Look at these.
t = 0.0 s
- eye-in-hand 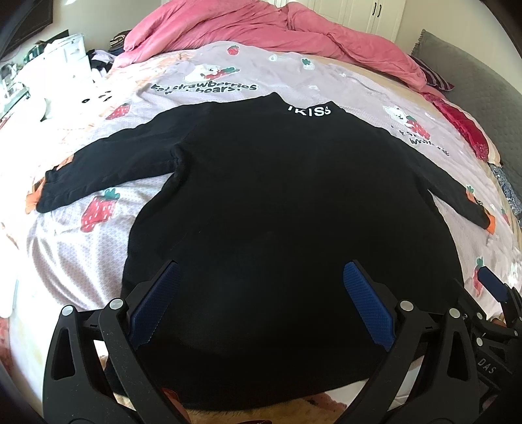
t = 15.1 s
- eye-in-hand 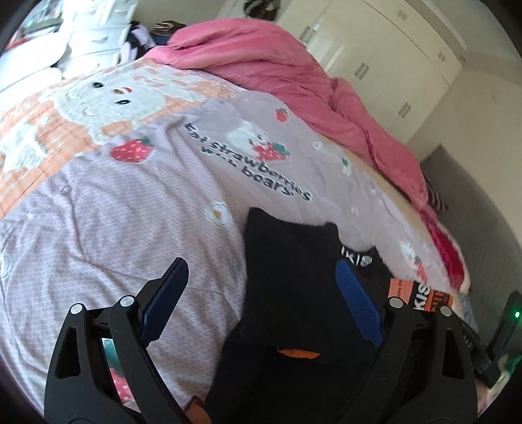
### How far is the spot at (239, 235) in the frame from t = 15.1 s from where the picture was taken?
24 cm

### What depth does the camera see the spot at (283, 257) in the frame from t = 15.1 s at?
24 cm

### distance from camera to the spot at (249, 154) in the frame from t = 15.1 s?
37 cm

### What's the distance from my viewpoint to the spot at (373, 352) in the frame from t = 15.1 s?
19 cm

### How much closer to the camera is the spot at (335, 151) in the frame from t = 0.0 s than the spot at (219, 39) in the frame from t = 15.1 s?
26 cm

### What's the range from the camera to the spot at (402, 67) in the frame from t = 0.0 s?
74 cm

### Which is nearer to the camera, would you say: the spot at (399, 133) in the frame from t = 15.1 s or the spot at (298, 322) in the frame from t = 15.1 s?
the spot at (298, 322) in the frame from t = 15.1 s

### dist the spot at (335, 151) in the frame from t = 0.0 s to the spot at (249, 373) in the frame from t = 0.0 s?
30 cm

